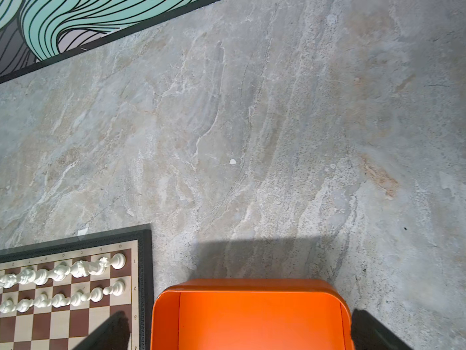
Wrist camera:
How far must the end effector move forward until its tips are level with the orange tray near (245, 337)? approx. 9.3 centimetres
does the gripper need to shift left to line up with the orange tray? no
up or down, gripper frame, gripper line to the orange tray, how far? down: 15.4 centimetres
